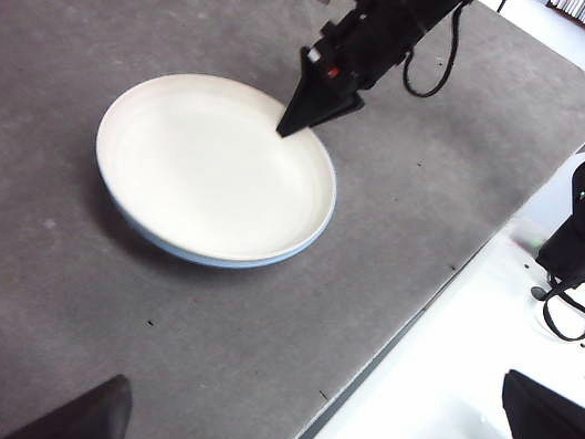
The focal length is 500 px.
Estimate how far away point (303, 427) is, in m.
0.41
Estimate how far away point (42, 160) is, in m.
0.49
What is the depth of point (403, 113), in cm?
70.2
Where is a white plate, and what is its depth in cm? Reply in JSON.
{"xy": [198, 170], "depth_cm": 49.2}
